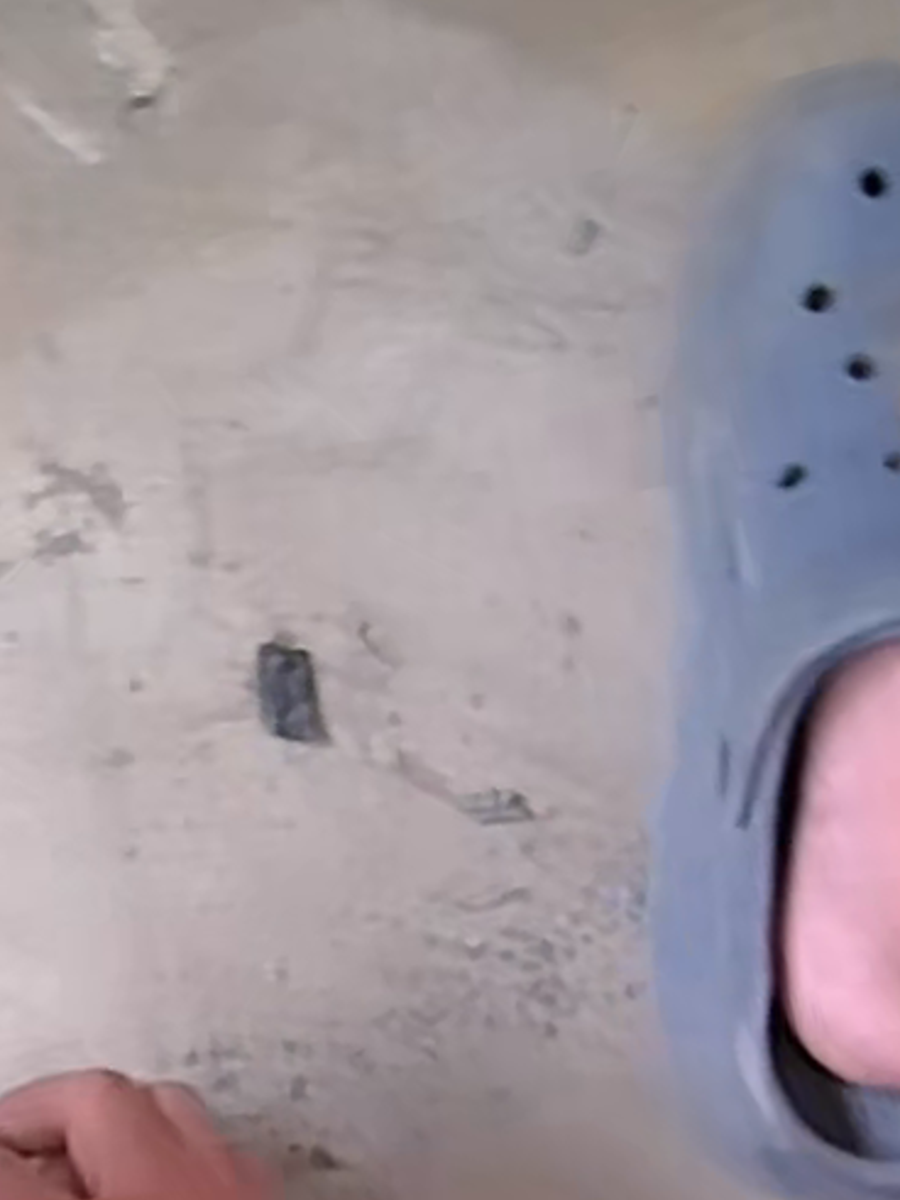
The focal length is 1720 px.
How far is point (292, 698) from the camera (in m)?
0.453
